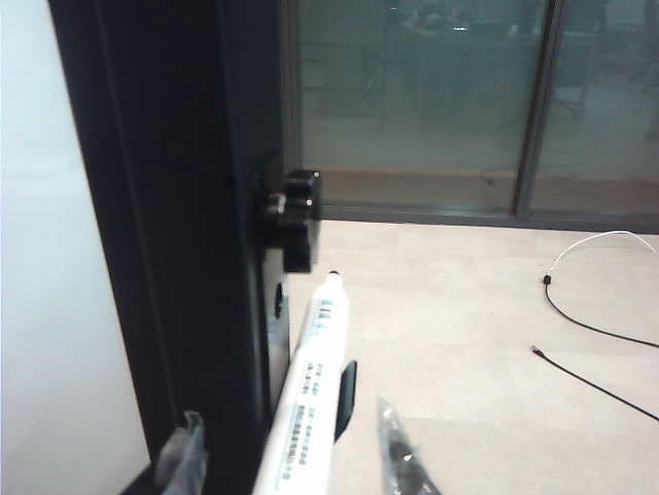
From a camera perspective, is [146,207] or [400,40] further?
[400,40]

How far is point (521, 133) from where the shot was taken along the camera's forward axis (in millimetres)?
1996

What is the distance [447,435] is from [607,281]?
1.065 meters

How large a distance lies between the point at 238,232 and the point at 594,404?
4.590 feet

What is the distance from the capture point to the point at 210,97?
0.075 m

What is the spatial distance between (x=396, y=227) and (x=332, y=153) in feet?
1.505

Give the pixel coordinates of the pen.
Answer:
(310, 392)

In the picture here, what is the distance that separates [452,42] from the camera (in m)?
1.872

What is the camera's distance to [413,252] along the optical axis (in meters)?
1.984

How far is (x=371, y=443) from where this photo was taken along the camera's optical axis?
110.5 centimetres

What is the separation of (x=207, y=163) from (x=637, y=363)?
5.314 ft

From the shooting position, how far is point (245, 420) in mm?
108

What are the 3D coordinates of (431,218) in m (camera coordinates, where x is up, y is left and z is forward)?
(0.129, -0.447, 2.164)

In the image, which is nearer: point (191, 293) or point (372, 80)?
point (191, 293)

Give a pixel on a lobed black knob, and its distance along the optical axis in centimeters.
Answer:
(293, 206), 9.6 centimeters

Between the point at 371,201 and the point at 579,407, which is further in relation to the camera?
the point at 371,201

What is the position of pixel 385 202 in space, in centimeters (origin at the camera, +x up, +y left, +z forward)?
(20.2, -23.5, 218.4)

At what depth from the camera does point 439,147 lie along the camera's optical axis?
2057 millimetres

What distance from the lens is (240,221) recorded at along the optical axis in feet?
0.281
